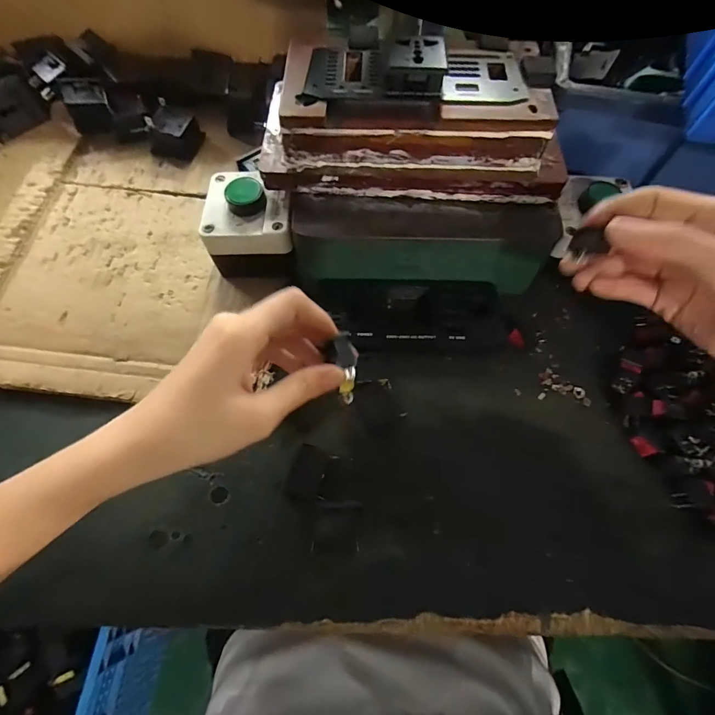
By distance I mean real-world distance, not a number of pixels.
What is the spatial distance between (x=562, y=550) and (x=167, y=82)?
0.533 metres

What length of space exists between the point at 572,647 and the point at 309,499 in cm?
91.4

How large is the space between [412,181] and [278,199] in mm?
101

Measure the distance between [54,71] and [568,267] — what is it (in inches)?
19.13

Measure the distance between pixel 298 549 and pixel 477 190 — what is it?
272 millimetres

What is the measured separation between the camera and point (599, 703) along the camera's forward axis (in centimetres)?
78.4

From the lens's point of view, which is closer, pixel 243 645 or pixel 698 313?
pixel 698 313

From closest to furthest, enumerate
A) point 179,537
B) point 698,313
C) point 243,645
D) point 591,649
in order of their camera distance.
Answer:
point 698,313, point 179,537, point 243,645, point 591,649

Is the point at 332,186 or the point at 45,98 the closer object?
the point at 332,186

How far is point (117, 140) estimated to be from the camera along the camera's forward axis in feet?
1.296

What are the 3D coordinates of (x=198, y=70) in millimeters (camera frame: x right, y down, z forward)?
(-162, -293, 409)

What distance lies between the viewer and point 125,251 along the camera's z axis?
0.347 meters

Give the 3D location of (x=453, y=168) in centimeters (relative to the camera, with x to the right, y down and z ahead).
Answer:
(6.7, -13.2, 28.2)

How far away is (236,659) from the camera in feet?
1.200

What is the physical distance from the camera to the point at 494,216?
0.289m

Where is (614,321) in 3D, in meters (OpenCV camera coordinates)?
(0.208, -0.030, 0.325)

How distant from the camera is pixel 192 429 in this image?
197 mm

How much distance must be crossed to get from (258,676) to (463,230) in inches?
15.44

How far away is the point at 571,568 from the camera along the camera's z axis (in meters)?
0.256

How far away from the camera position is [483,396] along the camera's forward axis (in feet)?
0.997

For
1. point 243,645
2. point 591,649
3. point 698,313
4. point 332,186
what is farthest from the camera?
point 591,649

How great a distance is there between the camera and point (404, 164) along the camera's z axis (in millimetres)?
282

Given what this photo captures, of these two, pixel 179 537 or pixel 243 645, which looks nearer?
pixel 179 537
